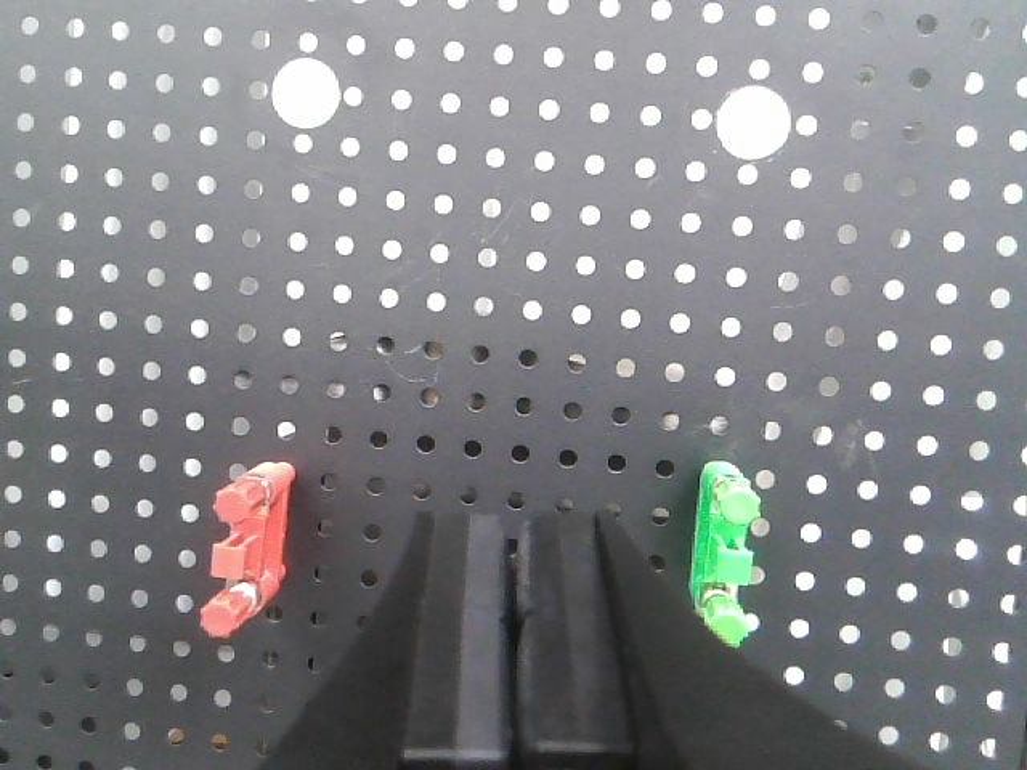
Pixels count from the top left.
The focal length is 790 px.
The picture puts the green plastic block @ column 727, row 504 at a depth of 22.7 cm.
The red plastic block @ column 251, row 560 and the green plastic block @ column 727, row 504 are 14.6 cm apart.
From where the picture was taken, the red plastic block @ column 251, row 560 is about 24.9 cm away.
